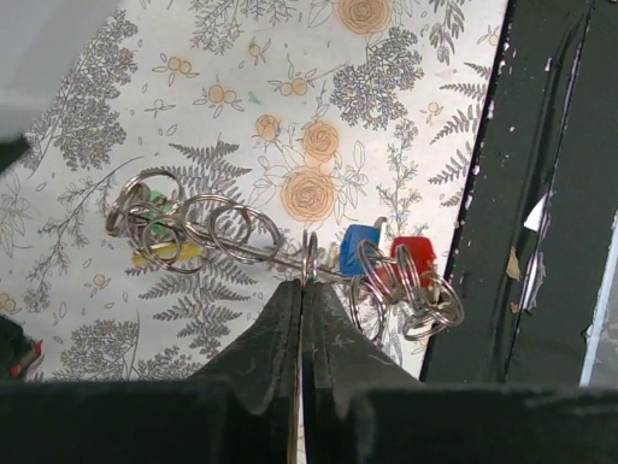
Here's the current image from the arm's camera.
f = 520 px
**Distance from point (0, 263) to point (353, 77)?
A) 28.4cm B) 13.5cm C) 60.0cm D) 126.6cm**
A) 28.4cm

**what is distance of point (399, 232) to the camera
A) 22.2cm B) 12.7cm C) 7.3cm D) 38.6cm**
D) 38.6cm

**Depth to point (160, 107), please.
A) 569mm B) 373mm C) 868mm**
B) 373mm

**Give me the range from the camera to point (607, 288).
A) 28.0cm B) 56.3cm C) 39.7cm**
C) 39.7cm

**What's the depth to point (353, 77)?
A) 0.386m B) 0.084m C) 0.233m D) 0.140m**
A) 0.386m

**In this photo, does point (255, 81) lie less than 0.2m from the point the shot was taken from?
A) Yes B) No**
B) No

